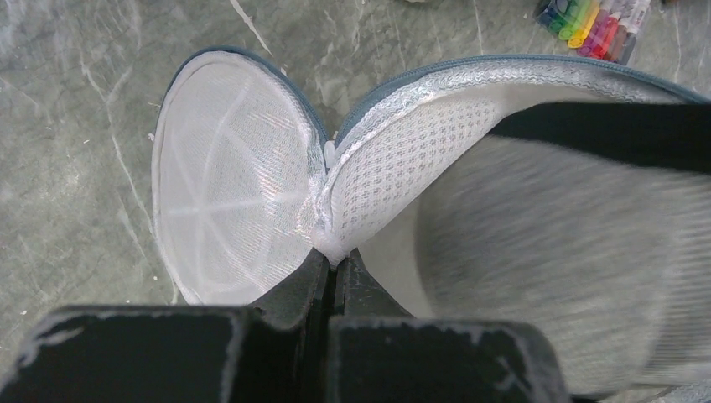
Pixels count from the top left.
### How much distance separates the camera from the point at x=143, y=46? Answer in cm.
I'd estimate 24.0 centimeters.

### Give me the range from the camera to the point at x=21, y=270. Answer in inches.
Its depth is about 9.0 inches.

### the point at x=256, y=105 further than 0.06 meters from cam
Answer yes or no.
Yes

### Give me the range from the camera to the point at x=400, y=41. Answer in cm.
Roughly 28.7 centimeters.

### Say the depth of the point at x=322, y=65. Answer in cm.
Depth: 27.2 centimeters.

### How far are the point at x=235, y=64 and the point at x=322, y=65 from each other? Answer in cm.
12.6 centimeters or so.

